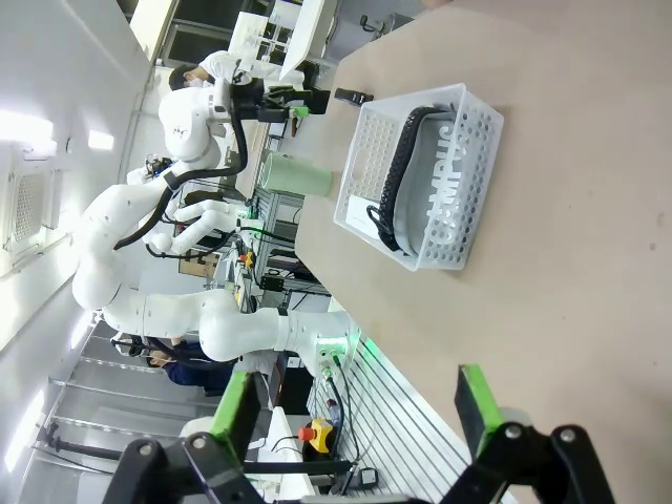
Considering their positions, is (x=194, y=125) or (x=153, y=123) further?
(x=153, y=123)

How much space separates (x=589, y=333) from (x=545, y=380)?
0.209 feet

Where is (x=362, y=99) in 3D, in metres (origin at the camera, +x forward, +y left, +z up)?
(0.766, -0.056, 0.343)

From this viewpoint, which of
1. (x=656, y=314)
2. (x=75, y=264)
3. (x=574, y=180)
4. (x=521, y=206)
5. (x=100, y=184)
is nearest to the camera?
(x=656, y=314)

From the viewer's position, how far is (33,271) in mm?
2262

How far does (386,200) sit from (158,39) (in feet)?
15.913

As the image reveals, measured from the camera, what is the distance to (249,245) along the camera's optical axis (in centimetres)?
259.1

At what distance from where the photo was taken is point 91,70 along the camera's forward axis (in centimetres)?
257.3

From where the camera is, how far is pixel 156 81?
4.202 metres

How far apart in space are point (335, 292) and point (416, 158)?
0.423 m

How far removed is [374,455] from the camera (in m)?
0.792

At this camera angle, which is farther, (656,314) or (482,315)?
(482,315)

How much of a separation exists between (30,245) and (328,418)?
2.740 metres

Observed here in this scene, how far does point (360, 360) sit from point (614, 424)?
729mm

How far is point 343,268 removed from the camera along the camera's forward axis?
30.57 inches

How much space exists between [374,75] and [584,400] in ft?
2.486

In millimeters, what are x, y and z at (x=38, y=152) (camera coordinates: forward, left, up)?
(1998, 2087, 744)

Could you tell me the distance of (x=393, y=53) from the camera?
2.324 ft

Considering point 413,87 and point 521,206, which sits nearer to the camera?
point 521,206

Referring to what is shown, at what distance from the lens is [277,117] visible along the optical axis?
782mm

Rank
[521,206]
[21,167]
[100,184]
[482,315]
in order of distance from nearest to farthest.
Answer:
[521,206] → [482,315] → [21,167] → [100,184]

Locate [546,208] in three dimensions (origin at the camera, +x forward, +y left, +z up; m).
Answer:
(0.333, -0.207, 0.050)

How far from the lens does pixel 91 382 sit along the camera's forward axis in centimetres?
322.5
